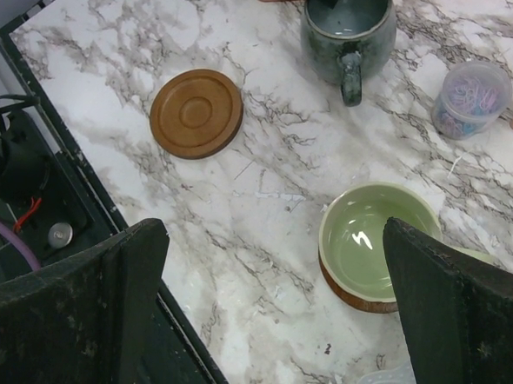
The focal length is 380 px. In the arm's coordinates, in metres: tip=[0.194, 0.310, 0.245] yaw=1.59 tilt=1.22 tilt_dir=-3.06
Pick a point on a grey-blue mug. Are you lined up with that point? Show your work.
Grey-blue mug: at (349, 31)
Where the gripper would land if lowered vertically: (319, 277)
Gap right in the image ≈ 0.042 m
Gap up in the image ≈ 0.220 m
Image right, in the arm's axes = (cos(yaw), sin(yaw)) = (cos(1.59), sin(1.59)) = (-0.019, 1.000)
Image up, in the arm's axes = (-sin(yaw), cos(yaw)) = (-1.000, -0.019)
Move = gap right × image right + gap up × image up = 0.042 × (-0.019, 1.000) + 0.220 × (-1.000, -0.019) = (-0.221, 0.038) m
New position = tip + move = (0.194, 0.310) + (-0.221, 0.038) = (-0.027, 0.348) m
Distance to move = √((-0.221)² + 0.038²) = 0.224 m
Lined up (within 0.02 m)? 0.224 ≥ 0.02, so no
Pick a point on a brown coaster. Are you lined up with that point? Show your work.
Brown coaster: at (198, 103)
Where the gripper would land if lowered vertically: (319, 277)
Gap right in the image ≈ -0.132 m
Gap up in the image ≈ 0.196 m
Image right, in the arm's axes = (cos(yaw), sin(yaw)) = (cos(1.59), sin(1.59)) = (-0.019, 1.000)
Image up, in the arm's axes = (-sin(yaw), cos(yaw)) = (-1.000, -0.019)
Move = gap right × image right + gap up × image up = -0.132 × (-0.019, 1.000) + 0.196 × (-1.000, -0.019) = (-0.193, -0.136) m
New position = tip + move = (0.194, 0.310) + (-0.193, -0.136) = (0.001, 0.174) m
Distance to move = √((-0.193)² + (-0.136)²) = 0.236 m
Lined up (within 0.02 m)? 0.236 ≥ 0.02, so no
